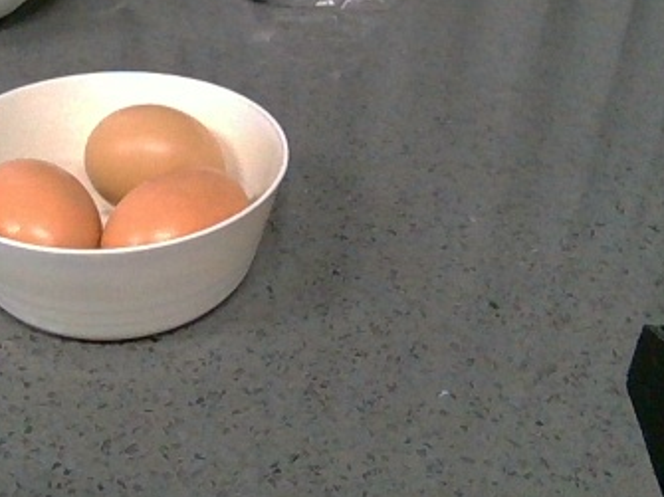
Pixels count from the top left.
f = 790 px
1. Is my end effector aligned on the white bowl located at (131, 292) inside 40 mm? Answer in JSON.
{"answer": false}
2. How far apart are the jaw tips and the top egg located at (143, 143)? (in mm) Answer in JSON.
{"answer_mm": 188}
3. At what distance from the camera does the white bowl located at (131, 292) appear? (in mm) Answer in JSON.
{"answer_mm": 230}
